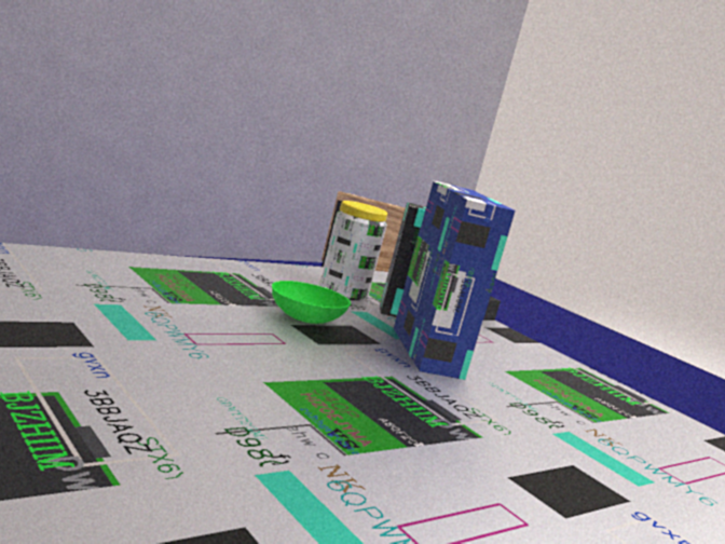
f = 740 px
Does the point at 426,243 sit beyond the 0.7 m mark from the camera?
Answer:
yes
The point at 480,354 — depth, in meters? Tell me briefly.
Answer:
Close to 1.048 m.
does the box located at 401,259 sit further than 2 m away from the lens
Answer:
no
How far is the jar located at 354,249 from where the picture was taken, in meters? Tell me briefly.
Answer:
I'd say 1.135 m.
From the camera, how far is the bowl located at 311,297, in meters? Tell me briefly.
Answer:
Maybe 1.053 m.
